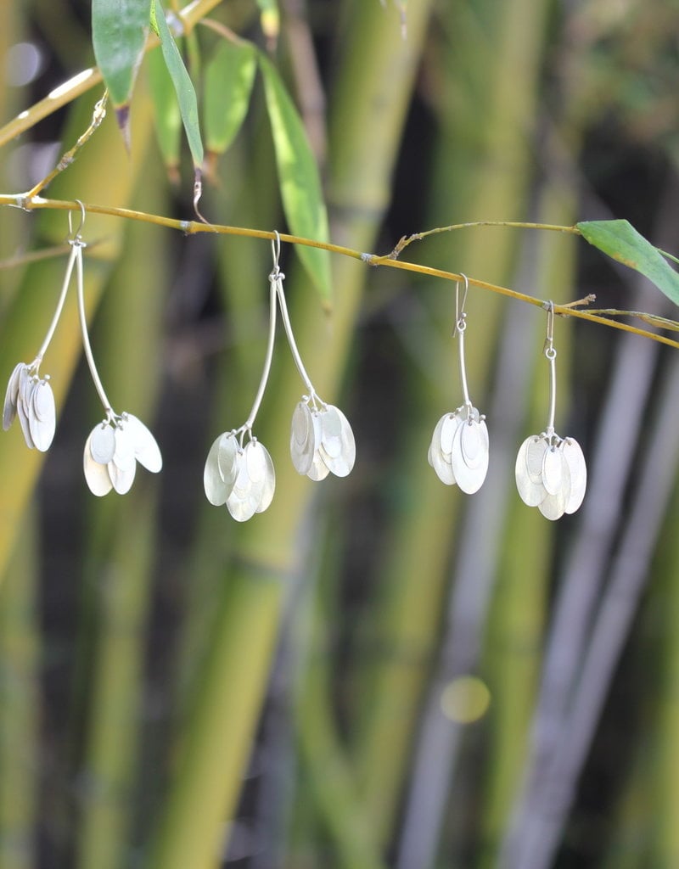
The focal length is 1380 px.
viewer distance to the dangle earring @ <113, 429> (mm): 286
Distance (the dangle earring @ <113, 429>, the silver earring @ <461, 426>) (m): 0.07
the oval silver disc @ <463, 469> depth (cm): 29
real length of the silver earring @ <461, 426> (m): 0.04
